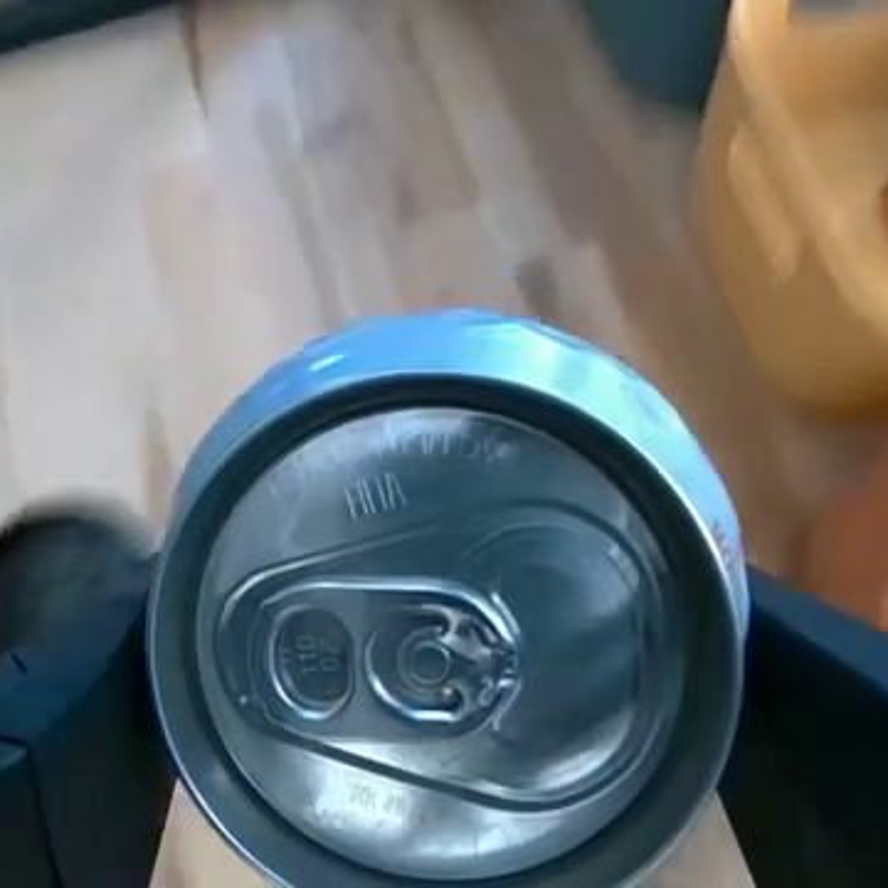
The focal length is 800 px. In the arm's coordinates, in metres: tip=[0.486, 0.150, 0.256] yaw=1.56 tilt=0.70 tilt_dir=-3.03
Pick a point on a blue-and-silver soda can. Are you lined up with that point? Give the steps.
Blue-and-silver soda can: pixel (447, 647)
Going straight down, the gripper lands at: (436, 580)
Error right in the picture ≈ 0.001 m
Error up in the picture ≈ -0.011 m
Picture right, in the arm's axes = (cos(yaw), sin(yaw)) = (cos(1.56), sin(1.56)) = (0.011, 1.000)
Picture up, in the arm's axes = (-sin(yaw), cos(yaw)) = (-1.000, 0.011)
Move = error right · picture right + error up · picture up = 0.001 · (0.011, 1.000) + (-0.011) · (-1.000, 0.011) = (0.011, 0.001) m
New position = tip + move = (0.486, 0.150) + (0.011, 0.001) = (0.497, 0.151) m
Distance to move = √(0.011² + 0.001²) = 0.011 m
Lined up (within 0.02 m)? 0.011 < 0.02, so yes
